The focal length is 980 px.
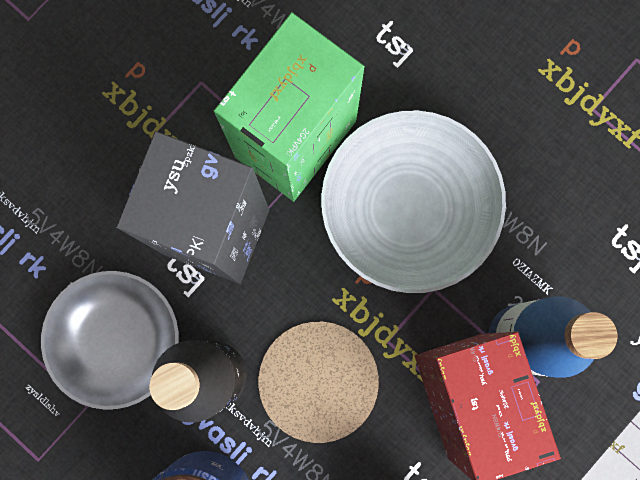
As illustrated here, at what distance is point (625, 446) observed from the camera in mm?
1590

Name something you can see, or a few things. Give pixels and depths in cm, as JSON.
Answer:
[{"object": "box", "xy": [487, 406], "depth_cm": 69.3}]

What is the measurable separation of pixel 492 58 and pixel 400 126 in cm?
11.5

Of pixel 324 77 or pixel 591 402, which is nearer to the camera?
pixel 324 77

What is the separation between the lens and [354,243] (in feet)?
2.810

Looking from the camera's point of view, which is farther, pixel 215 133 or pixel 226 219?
pixel 215 133

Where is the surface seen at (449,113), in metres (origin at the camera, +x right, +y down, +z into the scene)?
(0.117, -0.114, 0.886)

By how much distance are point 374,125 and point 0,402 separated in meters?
0.405

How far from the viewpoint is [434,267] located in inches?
33.67

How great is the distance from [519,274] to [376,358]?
0.147 meters

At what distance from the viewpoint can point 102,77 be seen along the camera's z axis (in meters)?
0.891

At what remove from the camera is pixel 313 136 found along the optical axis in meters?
0.720

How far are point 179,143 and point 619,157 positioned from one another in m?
0.423

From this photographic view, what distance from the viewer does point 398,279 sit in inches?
33.26

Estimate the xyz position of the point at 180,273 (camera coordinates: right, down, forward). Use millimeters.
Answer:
(-124, 30, 871)

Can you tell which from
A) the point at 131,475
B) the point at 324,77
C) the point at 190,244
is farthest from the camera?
the point at 131,475

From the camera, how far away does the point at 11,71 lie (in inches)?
35.09

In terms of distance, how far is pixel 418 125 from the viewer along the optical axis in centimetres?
85.4
